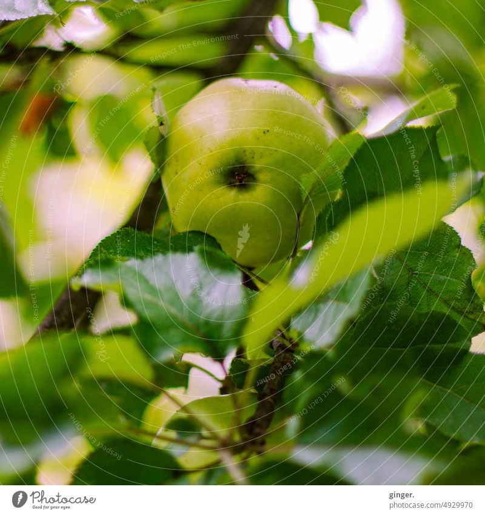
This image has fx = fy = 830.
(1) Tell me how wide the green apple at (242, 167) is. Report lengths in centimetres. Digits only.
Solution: 6.4
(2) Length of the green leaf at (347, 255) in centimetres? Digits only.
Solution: 9.8
